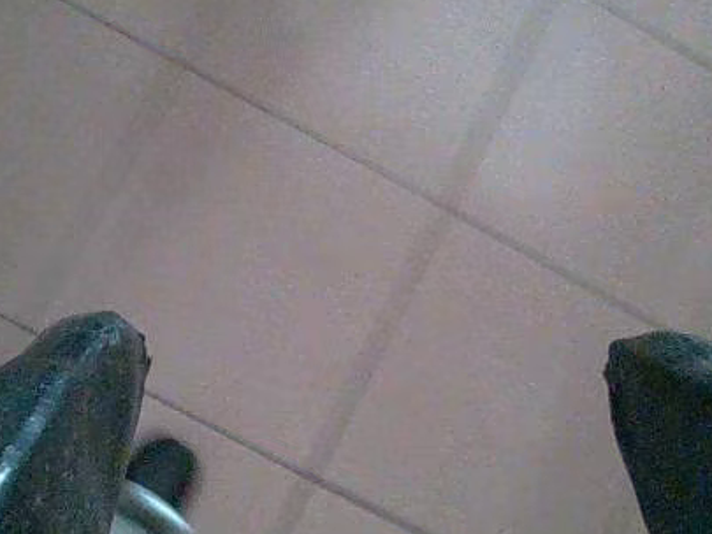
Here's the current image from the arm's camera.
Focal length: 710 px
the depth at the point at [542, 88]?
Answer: 0.802 m
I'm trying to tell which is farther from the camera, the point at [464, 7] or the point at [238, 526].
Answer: The point at [464, 7]
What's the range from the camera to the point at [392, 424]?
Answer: 0.692 m
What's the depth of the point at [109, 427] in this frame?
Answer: 0.084 m
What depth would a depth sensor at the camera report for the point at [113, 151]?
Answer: 0.676 m
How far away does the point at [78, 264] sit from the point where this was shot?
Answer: 0.645 m
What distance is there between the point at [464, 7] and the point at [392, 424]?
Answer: 0.448 m
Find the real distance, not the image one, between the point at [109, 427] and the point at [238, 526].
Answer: 0.594 m
